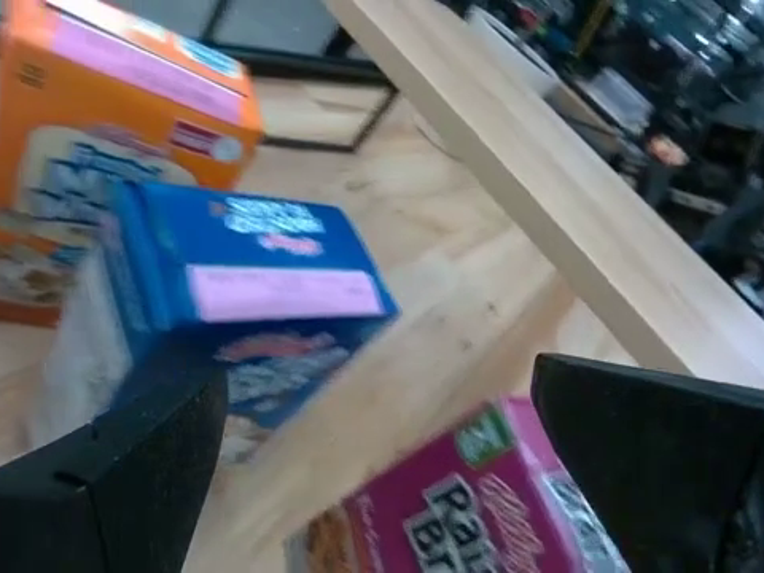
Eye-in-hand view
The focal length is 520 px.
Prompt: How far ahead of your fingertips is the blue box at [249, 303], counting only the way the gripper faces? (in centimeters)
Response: 1.7 centimeters.

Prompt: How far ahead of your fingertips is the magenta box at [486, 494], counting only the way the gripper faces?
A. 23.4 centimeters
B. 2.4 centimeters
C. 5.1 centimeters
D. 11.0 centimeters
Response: B

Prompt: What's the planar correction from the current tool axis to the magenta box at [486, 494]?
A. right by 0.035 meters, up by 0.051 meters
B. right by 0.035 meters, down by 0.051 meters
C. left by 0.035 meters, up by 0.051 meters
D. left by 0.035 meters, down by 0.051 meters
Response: B

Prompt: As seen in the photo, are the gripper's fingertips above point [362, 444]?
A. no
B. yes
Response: B

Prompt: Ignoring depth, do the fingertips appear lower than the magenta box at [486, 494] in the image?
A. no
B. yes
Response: A

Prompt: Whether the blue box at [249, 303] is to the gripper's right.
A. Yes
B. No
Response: B

